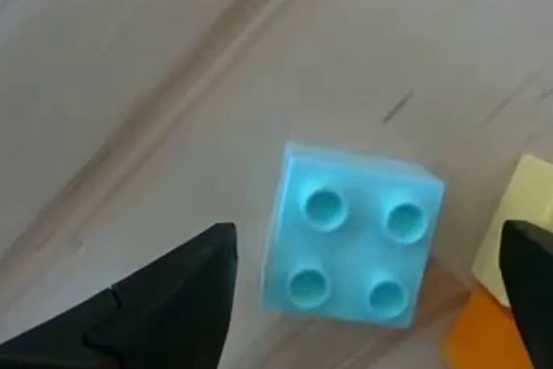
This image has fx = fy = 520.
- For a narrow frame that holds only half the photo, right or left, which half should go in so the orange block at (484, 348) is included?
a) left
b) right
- b
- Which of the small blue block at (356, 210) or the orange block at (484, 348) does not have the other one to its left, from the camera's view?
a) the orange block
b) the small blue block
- b
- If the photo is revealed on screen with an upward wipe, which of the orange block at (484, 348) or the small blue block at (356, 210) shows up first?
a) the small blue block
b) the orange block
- b
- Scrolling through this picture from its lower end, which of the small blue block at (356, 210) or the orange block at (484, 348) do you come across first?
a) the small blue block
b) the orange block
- b
